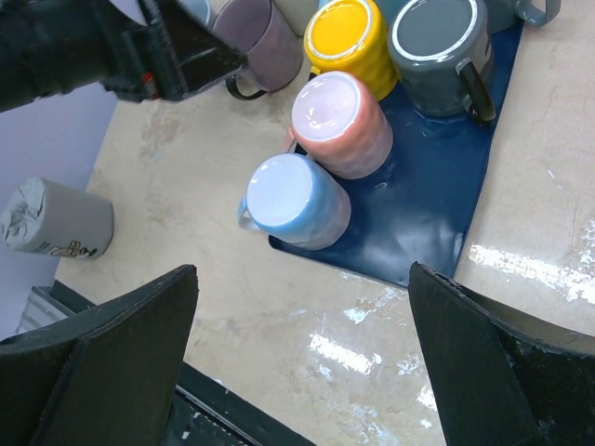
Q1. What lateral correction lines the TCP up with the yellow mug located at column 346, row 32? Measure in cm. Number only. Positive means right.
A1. +4.2

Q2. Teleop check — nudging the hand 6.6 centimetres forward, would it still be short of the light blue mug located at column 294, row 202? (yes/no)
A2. yes

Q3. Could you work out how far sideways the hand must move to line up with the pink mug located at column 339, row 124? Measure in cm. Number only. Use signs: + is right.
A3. +3.3

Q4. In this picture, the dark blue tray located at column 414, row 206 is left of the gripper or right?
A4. right

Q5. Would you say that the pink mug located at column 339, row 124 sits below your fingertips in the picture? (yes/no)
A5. no

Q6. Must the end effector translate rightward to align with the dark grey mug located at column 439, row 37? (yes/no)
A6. yes

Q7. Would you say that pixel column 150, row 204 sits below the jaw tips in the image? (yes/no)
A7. no

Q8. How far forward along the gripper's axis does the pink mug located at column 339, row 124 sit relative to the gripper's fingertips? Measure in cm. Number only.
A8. 20.4

